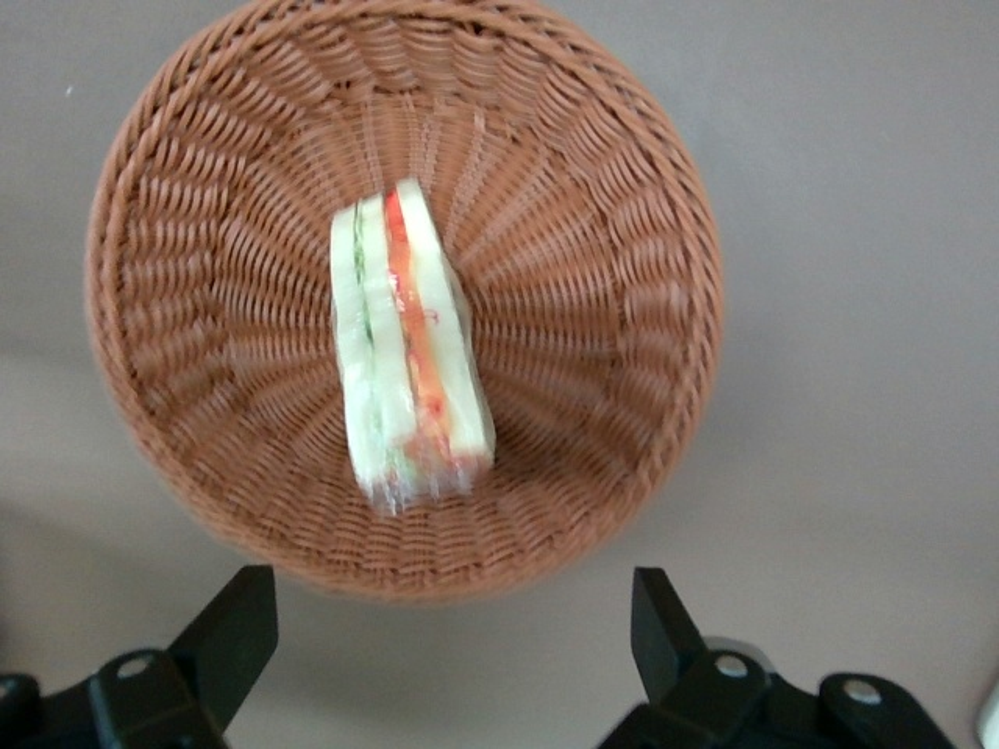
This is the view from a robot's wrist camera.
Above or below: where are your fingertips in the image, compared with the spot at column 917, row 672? In the image, the fingertips are above the spot at column 917, row 672.
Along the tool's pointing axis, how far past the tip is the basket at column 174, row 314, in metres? 0.156 metres.
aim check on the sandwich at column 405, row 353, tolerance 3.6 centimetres No
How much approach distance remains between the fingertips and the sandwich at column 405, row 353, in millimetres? 82 millimetres along the approach axis.
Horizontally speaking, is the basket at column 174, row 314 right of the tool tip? No
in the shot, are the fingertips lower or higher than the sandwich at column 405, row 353 In the shot, the fingertips appear lower than the sandwich at column 405, row 353.
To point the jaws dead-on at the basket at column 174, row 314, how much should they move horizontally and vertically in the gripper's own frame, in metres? Move 0.154 metres to the left and 0.062 metres up.
